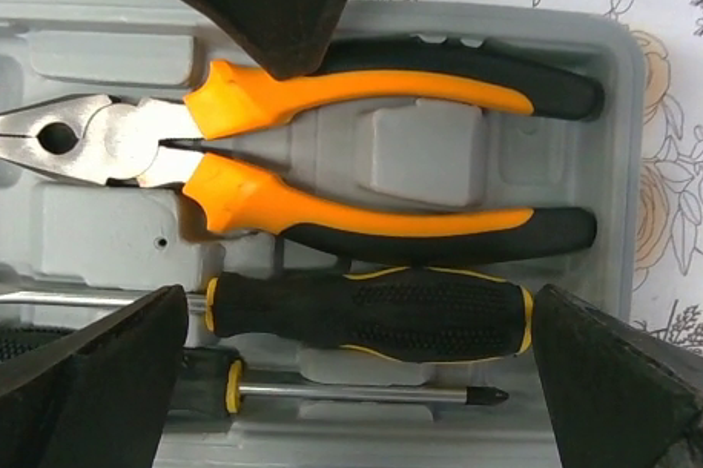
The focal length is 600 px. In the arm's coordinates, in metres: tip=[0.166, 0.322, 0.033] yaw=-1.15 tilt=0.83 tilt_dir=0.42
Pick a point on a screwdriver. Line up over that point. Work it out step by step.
Screwdriver: pixel (410, 313)
Where the gripper would land: (357, 297)
Gap right in the image ≈ 0.014 m
Gap up in the image ≈ -0.004 m
Image right, in the arm's axes = (cos(yaw), sin(yaw)) = (cos(-1.15), sin(-1.15)) = (0.408, -0.913)
Image up, in the arm's axes = (-sin(yaw), cos(yaw)) = (0.913, 0.408)
Move = gap right · image right + gap up · image up = 0.014 · (0.408, -0.913) + (-0.004) · (0.913, 0.408) = (0.002, -0.014) m
Goal = tip + move = (0.166, 0.322) + (0.002, -0.014) = (0.168, 0.308) m
Length of the move = √(0.002² + (-0.014)²) = 0.014 m
Lined up already (within 0.02 m)? 0.014 < 0.02, so yes
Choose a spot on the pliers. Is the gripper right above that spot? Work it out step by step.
Pliers: pixel (100, 140)
Where the gripper would land: (357, 297)
Gap right in the image ≈ -0.067 m
Gap up in the image ≈ 0.041 m
Image right, in the arm's axes = (cos(yaw), sin(yaw)) = (cos(-1.15), sin(-1.15)) = (0.408, -0.913)
Image up, in the arm's axes = (-sin(yaw), cos(yaw)) = (0.913, 0.408)
Move = gap right · image right + gap up · image up = -0.067 · (0.408, -0.913) + 0.041 · (0.913, 0.408) = (0.010, 0.078) m
Goal = tip + move = (0.166, 0.322) + (0.010, 0.078) = (0.176, 0.400) m
Length of the move = √(0.010² + 0.078²) = 0.079 m
Lined up (within 0.02 m)? 0.079 ≥ 0.02, so no
